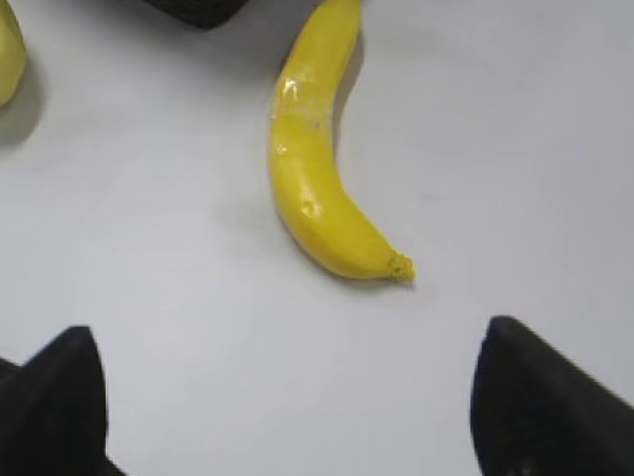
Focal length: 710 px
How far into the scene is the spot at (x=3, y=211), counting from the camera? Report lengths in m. 0.349
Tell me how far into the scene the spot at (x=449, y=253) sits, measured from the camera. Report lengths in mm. 353
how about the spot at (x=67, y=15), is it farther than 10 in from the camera yes
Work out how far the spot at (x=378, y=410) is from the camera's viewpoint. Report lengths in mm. 315
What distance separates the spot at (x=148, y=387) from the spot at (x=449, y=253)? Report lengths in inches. 6.2
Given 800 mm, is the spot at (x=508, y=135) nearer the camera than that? yes
